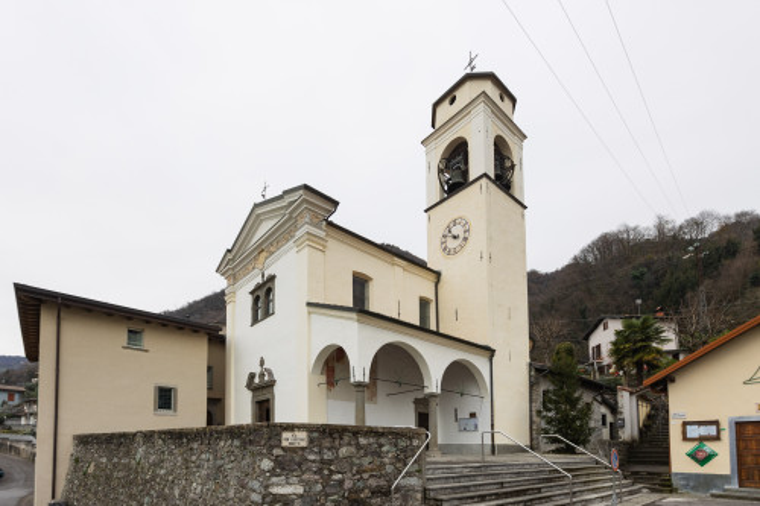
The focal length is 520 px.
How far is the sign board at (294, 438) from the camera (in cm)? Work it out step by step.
Endpoints: (280, 439), (308, 439)
Real size: about 33.6 cm
Size in the image = 308 - 280 = 28 px
Depth = focal length * real size / size in the image = 520 * 33.6 / 28 = 624.0 cm
